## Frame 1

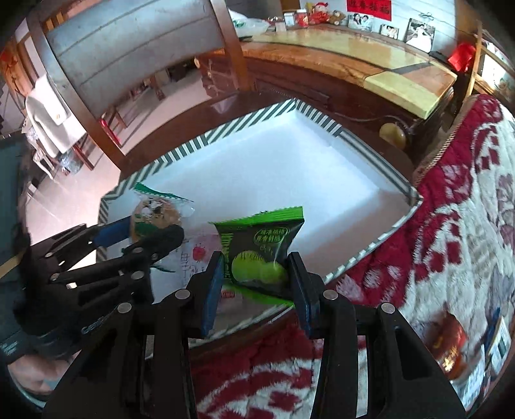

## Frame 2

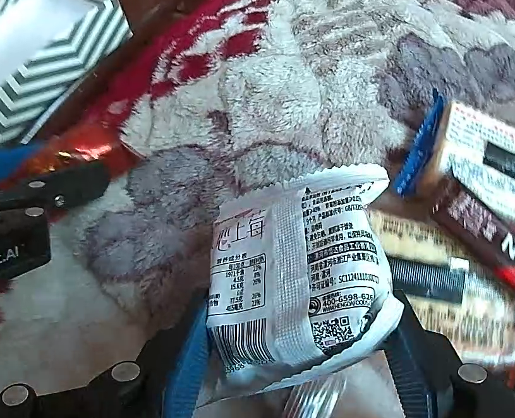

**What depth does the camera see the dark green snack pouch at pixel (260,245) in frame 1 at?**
About 4.5 inches.

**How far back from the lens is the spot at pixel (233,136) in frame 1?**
About 10.4 inches.

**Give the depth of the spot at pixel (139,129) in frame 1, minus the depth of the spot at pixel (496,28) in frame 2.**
42.8 inches.

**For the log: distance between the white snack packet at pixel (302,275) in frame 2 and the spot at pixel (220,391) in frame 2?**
About 1.8 inches.

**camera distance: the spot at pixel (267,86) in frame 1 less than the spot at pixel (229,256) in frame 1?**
No.

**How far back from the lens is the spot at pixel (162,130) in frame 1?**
About 14.1 inches.

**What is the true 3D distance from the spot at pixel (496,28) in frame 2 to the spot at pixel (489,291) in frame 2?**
About 8.9 inches.

